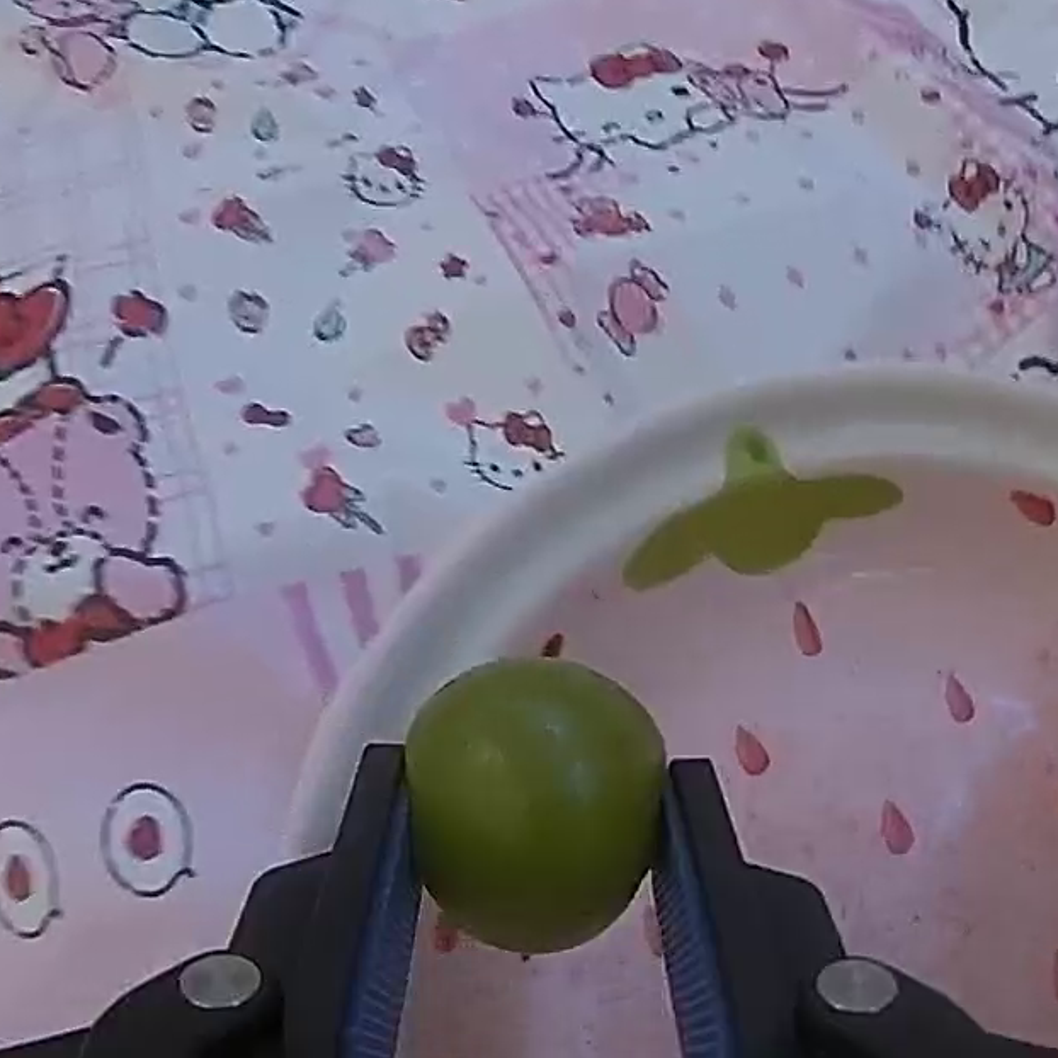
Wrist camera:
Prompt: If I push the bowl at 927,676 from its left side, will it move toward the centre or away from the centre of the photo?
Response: away from the centre

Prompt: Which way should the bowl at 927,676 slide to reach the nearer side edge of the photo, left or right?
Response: right

